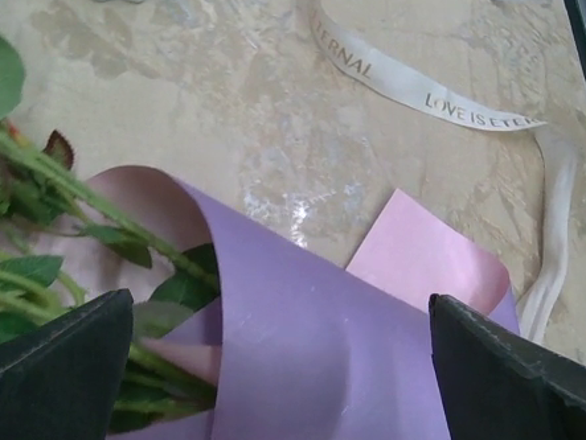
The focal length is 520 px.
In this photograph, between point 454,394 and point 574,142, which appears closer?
point 454,394

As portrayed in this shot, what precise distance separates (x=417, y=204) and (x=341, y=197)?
4.9cm

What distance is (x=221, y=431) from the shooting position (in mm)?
166

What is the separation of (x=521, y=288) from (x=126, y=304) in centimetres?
27.0

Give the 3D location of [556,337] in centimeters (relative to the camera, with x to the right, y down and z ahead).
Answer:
(16.9, 7.6, 32.5)

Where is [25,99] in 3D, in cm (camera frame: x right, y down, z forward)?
(-13.9, -6.3, 27.1)

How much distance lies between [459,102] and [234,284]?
0.869 ft

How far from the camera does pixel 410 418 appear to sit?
0.186 meters

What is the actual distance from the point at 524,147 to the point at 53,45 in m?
0.319

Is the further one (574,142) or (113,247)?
(574,142)

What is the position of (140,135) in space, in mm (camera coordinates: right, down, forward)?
(-83, -46, 284)

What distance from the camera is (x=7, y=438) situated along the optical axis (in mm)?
86

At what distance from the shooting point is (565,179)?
369mm

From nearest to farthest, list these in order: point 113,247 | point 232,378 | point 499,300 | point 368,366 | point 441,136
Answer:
point 232,378
point 368,366
point 113,247
point 499,300
point 441,136

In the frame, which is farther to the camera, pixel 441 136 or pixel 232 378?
pixel 441 136

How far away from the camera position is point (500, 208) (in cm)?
34.8

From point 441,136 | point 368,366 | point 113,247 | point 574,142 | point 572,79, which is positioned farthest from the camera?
point 572,79

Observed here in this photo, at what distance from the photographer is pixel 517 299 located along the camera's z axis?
1.072 feet

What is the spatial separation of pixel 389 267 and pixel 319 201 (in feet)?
0.186

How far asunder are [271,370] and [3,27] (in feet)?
0.798

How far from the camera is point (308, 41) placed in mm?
345

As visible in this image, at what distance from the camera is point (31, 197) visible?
0.753 feet

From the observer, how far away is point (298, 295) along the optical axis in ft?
0.594
